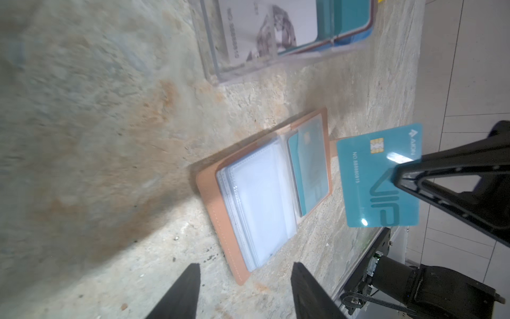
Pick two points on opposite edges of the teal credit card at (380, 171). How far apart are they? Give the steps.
Actual size ~ 8.8 cm
Edge pixels: (379, 131), (383, 226)
Size in pixels = sqrt((383 - 379)**2 + (226 - 131)**2) = 95 px
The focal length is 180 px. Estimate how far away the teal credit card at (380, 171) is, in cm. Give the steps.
Distance = focal length * actual size / size in pixels = 180 * 8.8 / 95 = 16.7 cm
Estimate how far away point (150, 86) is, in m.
0.100
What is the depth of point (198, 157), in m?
0.123
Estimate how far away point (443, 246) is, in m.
0.558
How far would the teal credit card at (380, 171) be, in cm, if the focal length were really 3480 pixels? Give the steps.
Distance = focal length * actual size / size in pixels = 3480 * 8.8 / 95 = 322.4 cm
